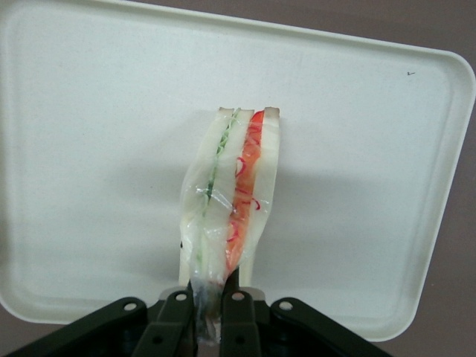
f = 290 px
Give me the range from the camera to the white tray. Estimated at 22.7 centimeters.
